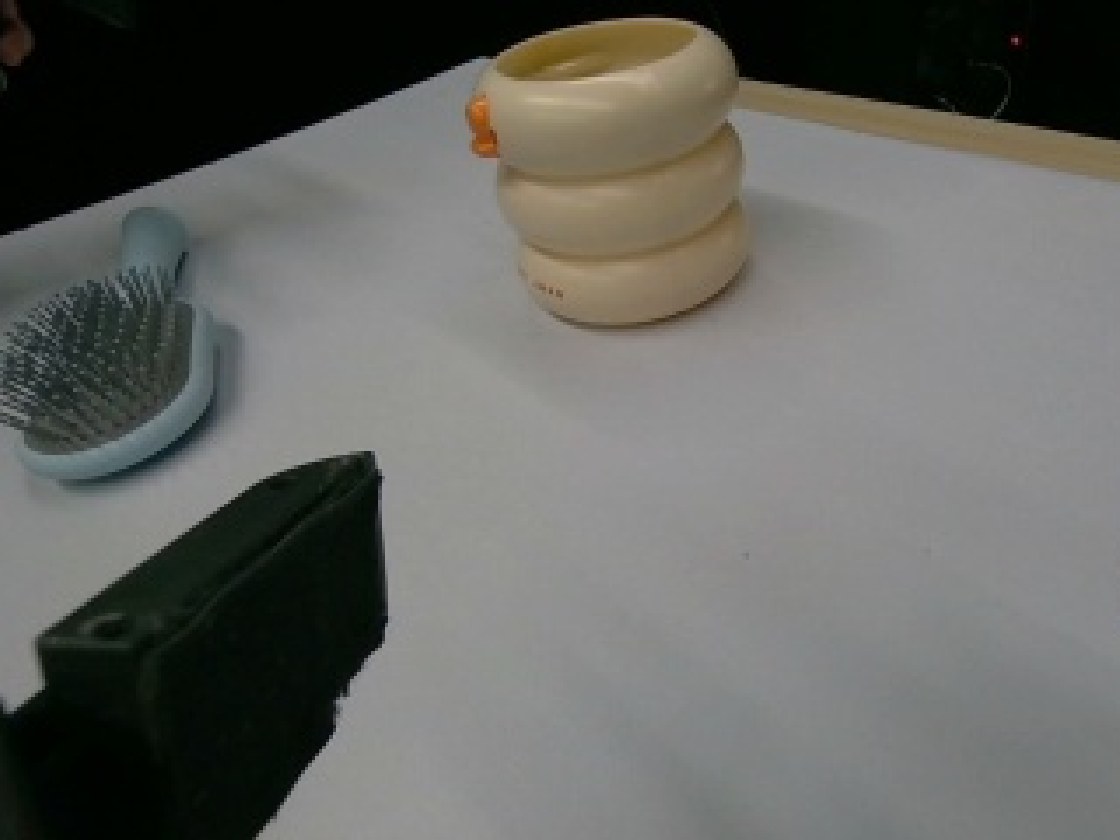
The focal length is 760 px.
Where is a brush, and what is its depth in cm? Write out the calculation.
Pixel: (103, 369)
Opposite edges: (23, 450), (183, 299)
Size in pixels = √((183 − 23)² + (450 − 299)²) = 220 px
Actual size ≈ 9.0 cm
Distance = focal length × actual size ÷ size in pixels = 760 × 9.0 ÷ 220 = 31.1 cm
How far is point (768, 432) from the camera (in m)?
0.260
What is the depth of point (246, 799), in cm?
6.6
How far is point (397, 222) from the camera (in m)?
0.436
